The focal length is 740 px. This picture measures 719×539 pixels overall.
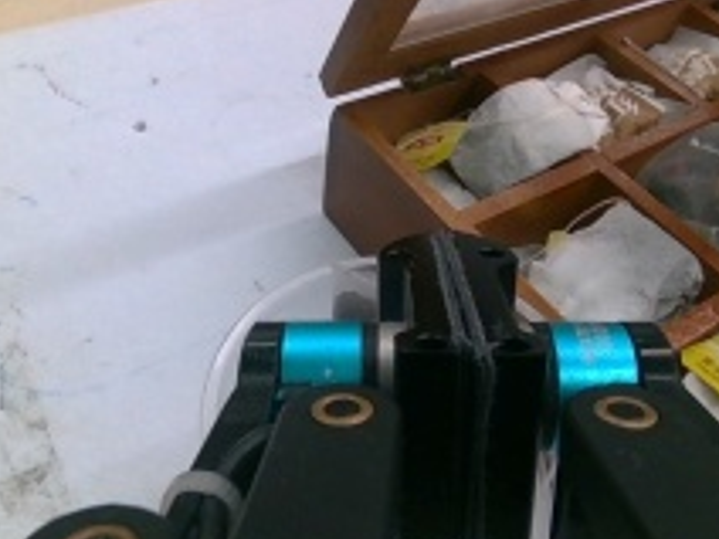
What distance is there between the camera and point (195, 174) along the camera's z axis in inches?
11.81

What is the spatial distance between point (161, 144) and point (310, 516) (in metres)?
0.271

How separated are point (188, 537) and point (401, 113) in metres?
0.221

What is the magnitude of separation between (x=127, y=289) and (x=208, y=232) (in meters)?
0.039

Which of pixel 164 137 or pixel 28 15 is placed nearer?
pixel 164 137

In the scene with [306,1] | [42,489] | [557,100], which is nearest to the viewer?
[42,489]

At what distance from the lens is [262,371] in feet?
0.303

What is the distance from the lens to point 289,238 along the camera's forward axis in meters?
0.282

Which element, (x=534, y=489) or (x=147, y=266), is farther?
(x=147, y=266)

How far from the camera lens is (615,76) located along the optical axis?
11.96 inches

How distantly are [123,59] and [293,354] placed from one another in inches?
11.61

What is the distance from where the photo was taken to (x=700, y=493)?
62 mm

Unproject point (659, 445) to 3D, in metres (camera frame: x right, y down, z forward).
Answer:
(0.028, 0.017, 0.068)

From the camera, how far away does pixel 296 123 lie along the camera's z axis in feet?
1.075

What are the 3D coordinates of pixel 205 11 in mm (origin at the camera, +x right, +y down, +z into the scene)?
(-79, -132, 383)

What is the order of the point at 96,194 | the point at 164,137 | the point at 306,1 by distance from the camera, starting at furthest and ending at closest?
1. the point at 306,1
2. the point at 164,137
3. the point at 96,194

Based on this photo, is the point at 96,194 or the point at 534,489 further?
the point at 96,194

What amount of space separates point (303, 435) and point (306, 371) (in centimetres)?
2.1

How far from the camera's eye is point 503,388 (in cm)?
8.5

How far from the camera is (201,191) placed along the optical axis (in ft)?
0.963

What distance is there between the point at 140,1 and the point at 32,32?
2.31 inches

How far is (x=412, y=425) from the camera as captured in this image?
8.7 cm

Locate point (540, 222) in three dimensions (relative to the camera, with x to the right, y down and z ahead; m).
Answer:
(0.059, -0.015, 0.240)
